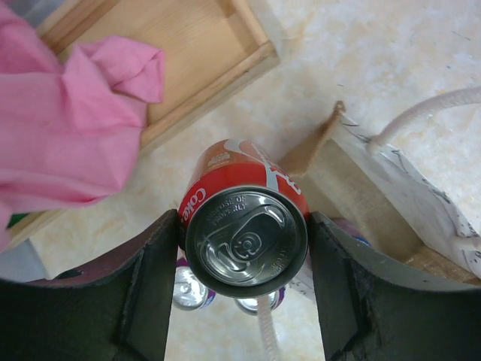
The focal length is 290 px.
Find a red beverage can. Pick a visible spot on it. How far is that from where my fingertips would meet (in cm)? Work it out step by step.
Where the fingertips would meet: at (246, 218), depth ≈ 14.9 cm
Red beverage can: at (244, 212), depth ≈ 12.4 cm
Forward = object depth − fingertip depth = 12.4 − 14.9 = -2.5 cm
Right of the fingertips ≈ -0.1 cm
Down from the fingertips ≈ -0.6 cm
Total distance = √(forward² + right² + down²) = √((-2.5)² + (-0.1)² + (-0.6)²) = 2.6 cm
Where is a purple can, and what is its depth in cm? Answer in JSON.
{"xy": [191, 296], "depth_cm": 34.5}
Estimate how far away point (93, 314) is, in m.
0.061
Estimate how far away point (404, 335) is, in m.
0.060
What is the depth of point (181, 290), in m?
0.346
